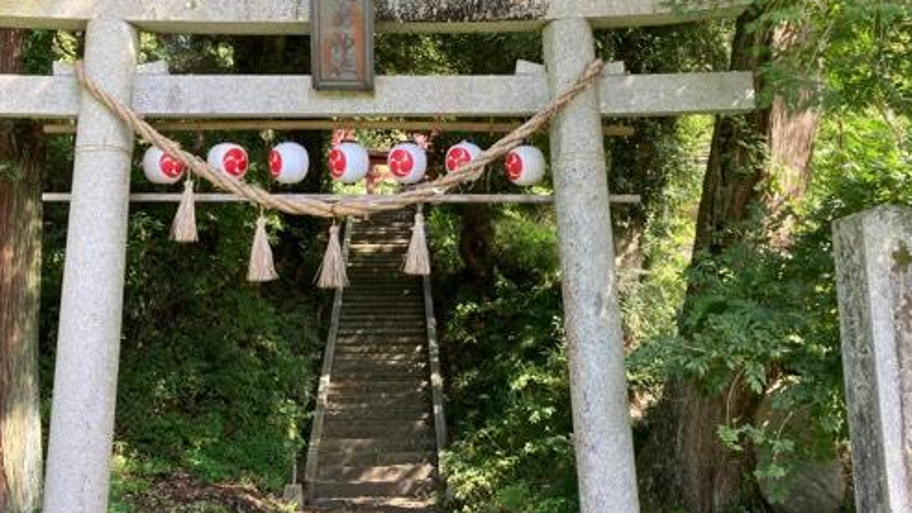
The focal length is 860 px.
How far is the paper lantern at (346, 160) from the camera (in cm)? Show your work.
Edges: (349, 141), (349, 184)
Actual span ≈ 28.8 cm
Apparent span = 184 - 141 = 43 px
Distance = focal length * actual span / apparent span = 860 * 28.8 / 43 = 576.0 cm
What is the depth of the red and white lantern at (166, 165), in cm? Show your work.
Edges: (142, 156), (181, 180)
Actual span ≈ 30.8 cm
Apparent span = sqrt((181 - 142)^2 + (180 - 156)^2) = 46 px
Distance = focal length * actual span / apparent span = 860 * 30.8 / 46 = 575.8 cm
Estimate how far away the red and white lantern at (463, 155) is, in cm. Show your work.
Edges: (445, 169), (482, 150)
Actual span ≈ 28.2 cm
Apparent span = sqrt((482 - 445)^2 + (169 - 150)^2) = 42 px
Distance = focal length * actual span / apparent span = 860 * 28.2 / 42 = 577.4 cm
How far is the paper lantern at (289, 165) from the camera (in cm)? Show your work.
Edges: (289, 141), (289, 185)
Actual span ≈ 29.7 cm
Apparent span = 185 - 141 = 44 px
Distance = focal length * actual span / apparent span = 860 * 29.7 / 44 = 580.5 cm
